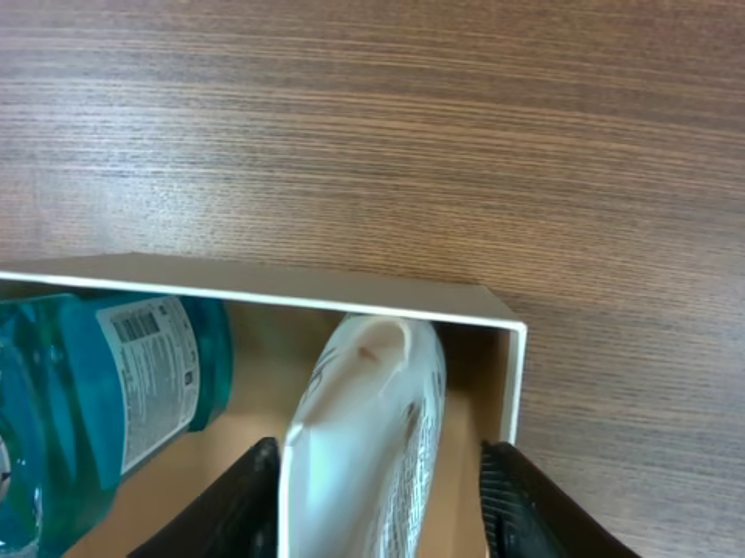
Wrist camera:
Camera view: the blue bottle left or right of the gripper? Left.
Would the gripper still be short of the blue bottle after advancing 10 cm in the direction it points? Nope.
